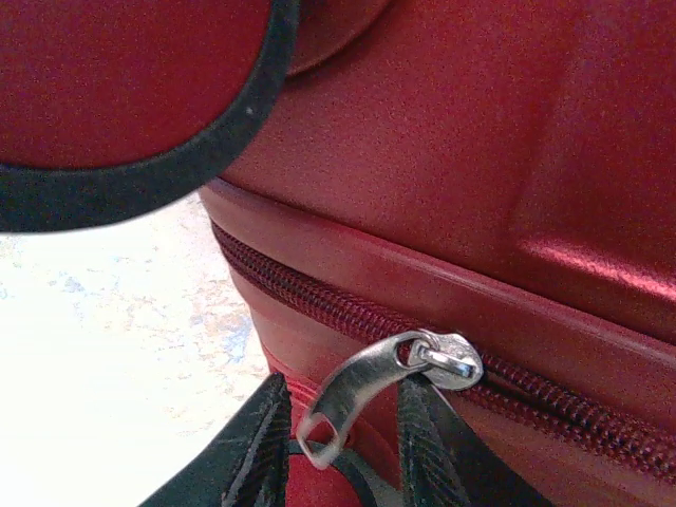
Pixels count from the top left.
<question>If you rotated this photo by 180 degrees, would the red zipper strip at column 566, row 416 be the lower of the two, compared with the luggage at column 461, row 173?</question>
<answer>no</answer>
<question>To set a sponge in the same half of the image as the luggage at column 461, row 173, should the robot put it in the right or left half?</question>
<answer>right</answer>
<question>Panning a tight window horizontally from the luggage at column 461, row 173 toward the red zipper strip at column 566, row 416: is that a pan to the right or left?</question>
<answer>right</answer>
<question>Reading the photo as a north-up map, which of the red zipper strip at column 566, row 416 or the luggage at column 461, row 173 would you reach first when walking in from its northern edge?</question>
<answer>the luggage</answer>
